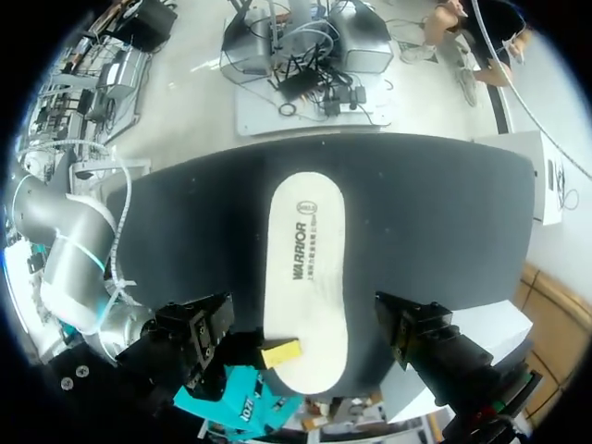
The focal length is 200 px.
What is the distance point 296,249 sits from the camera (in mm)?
169

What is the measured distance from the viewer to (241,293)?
0.35 metres

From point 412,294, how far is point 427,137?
285mm

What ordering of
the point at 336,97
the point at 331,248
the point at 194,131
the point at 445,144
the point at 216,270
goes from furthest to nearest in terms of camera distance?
the point at 194,131, the point at 336,97, the point at 216,270, the point at 445,144, the point at 331,248

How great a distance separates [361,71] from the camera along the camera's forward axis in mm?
720

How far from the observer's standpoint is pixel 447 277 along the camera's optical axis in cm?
30.1

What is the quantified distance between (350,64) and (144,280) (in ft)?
3.76

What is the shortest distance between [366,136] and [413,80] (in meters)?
1.06

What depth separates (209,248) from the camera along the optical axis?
0.33 metres

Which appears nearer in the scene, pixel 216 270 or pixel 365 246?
pixel 365 246

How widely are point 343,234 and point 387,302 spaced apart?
3.28 inches

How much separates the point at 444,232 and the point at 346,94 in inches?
31.05

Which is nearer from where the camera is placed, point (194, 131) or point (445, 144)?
point (445, 144)

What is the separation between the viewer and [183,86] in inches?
35.04

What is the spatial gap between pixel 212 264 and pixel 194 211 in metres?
0.10

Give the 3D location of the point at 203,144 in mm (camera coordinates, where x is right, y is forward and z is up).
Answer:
(-583, 976, 493)

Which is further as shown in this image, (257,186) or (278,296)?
(257,186)

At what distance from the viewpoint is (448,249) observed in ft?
0.94

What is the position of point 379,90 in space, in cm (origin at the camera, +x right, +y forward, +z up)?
(39.6, 75.3, 70.0)

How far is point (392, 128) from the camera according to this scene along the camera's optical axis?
2.830 feet

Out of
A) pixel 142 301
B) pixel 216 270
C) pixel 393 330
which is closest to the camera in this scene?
pixel 393 330

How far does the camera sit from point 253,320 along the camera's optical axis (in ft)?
1.18

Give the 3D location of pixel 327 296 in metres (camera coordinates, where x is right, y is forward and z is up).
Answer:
(0.024, 0.169, -0.062)
